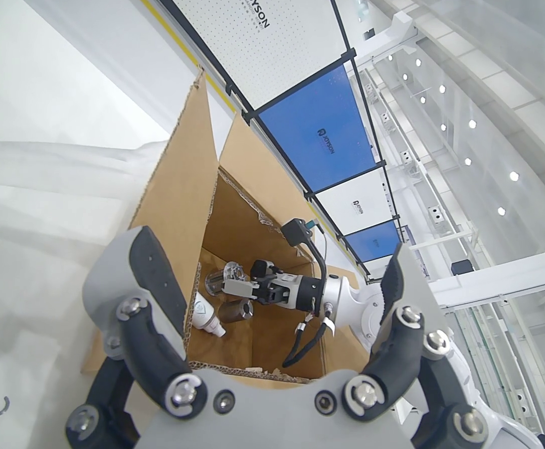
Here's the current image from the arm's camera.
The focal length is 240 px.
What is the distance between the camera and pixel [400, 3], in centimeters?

546.5

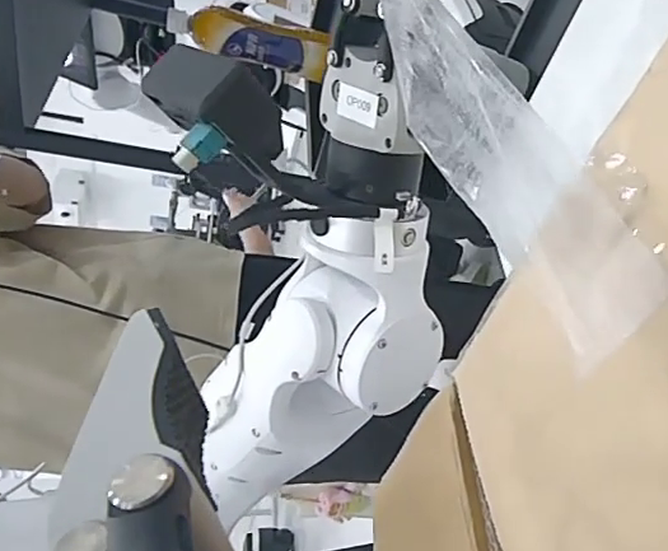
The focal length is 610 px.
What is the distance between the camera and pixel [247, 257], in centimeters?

89.5

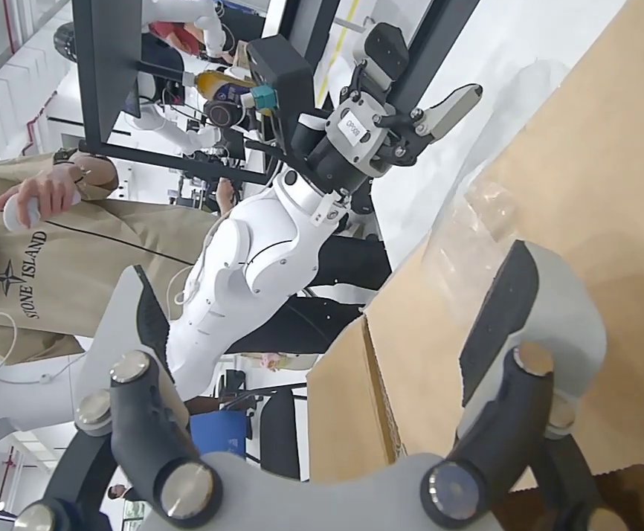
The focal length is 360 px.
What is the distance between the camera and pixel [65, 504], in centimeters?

7.0

